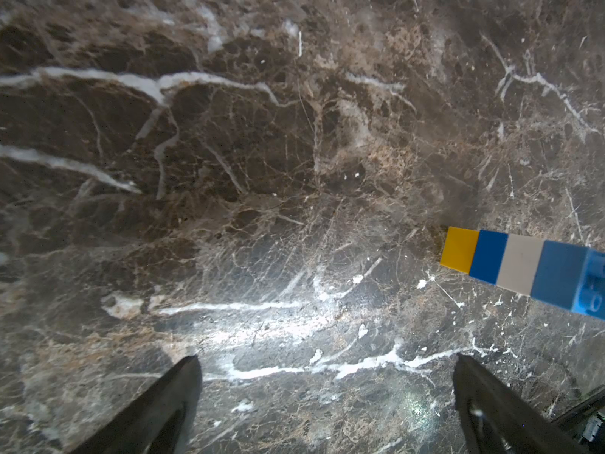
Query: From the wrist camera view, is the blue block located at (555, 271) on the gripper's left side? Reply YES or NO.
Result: NO
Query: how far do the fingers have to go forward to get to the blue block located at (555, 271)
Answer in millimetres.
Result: 49
